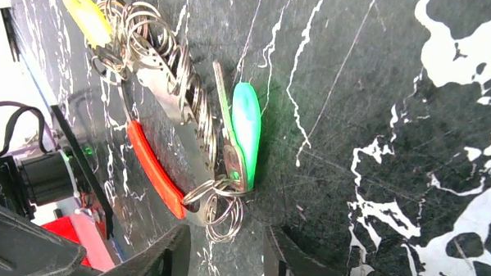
Is the gripper's fingertip position past the red plastic segment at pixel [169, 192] after moving 10 cm forward? (yes/no)
yes
Would you say the small green-tagged key is closer to the viewer than the red plastic segment, or farther from the viewer?
closer
Is the small green-tagged key on the right-hand or left-hand side of the red plastic segment in this picture?
right
